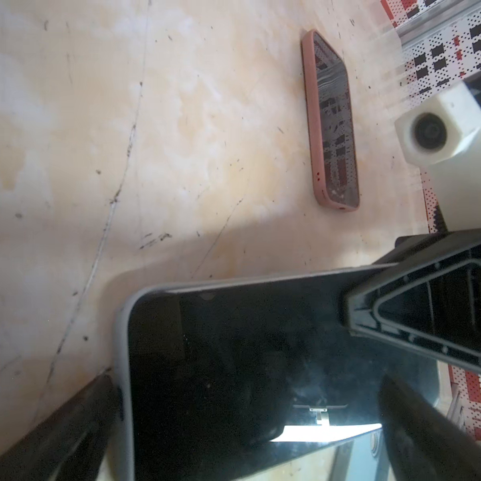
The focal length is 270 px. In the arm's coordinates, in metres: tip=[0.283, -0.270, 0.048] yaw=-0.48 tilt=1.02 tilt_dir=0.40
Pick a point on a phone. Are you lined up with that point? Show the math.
Phone: at (272, 325)
Spot straight below the gripper: (211, 385)
Gap right in the picture ~ 0.022 m
Gap up in the picture ~ 0.020 m
Picture right, in the arm's axes = (cos(yaw), sin(yaw)) = (cos(-0.48), sin(-0.48)) = (0.887, -0.462)
Picture up, in the arm's axes = (-sin(yaw), cos(yaw)) = (0.462, 0.887)
Move = gap right * picture right + gap up * picture up = 0.022 * (0.887, -0.462) + 0.020 * (0.462, 0.887) = (0.029, 0.008) m
Goal = tip + move = (0.283, -0.270) + (0.029, 0.008) = (0.312, -0.262) m
Length of the move = sqrt(0.029**2 + 0.008**2) = 0.030 m
Lined up (within 0.02 m)? 0.030 >= 0.02, so no
